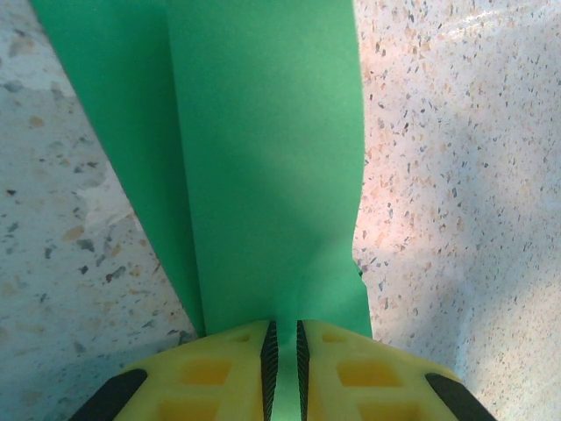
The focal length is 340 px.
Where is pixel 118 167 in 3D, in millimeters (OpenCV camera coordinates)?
(-31, -8, 65)

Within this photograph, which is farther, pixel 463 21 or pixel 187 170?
pixel 463 21

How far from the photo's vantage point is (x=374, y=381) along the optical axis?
0.071 metres

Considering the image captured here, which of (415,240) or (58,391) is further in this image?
(415,240)

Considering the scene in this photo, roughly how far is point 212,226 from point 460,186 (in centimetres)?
11.4

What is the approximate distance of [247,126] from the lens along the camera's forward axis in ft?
0.259

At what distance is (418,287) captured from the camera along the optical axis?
0.137 m

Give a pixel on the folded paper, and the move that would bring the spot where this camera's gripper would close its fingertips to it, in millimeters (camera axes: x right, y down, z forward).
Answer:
(263,158), offset (-5, -47, -10)

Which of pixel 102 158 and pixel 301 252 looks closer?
pixel 102 158

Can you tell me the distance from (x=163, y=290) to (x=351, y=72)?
0.076 metres

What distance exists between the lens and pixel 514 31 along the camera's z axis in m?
0.151

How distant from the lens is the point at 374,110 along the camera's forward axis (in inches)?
4.15

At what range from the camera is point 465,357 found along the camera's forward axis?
6.89 inches

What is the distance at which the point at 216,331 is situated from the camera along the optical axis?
0.274ft

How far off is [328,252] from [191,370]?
0.164ft

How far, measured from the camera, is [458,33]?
0.126m

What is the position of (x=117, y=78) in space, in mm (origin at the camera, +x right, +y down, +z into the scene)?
(-30, -24, 63)

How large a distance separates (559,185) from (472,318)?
0.396 ft
